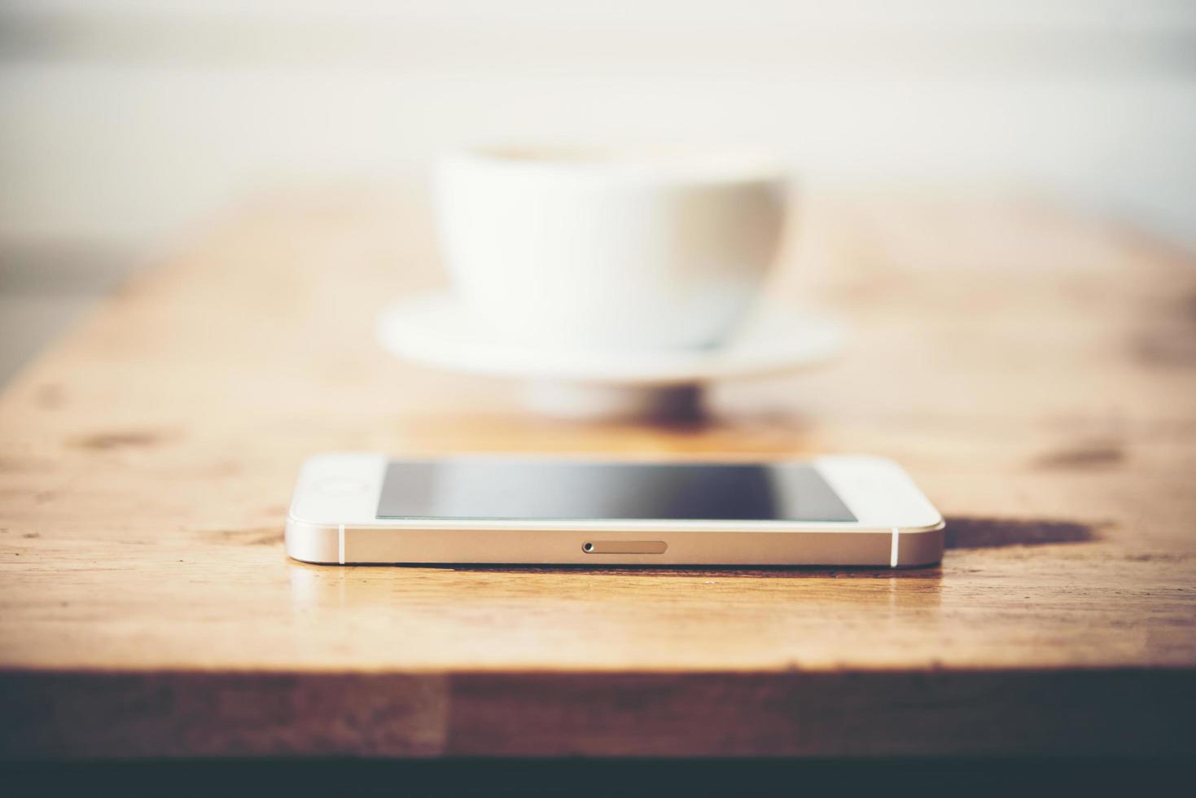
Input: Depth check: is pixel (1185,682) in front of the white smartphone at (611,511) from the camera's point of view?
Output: yes
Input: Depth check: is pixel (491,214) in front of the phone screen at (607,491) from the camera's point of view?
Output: no
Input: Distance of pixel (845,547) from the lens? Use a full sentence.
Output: Along the camera's viewing axis, pixel (845,547) is 35.2 centimetres out.
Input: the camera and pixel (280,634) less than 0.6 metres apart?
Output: yes
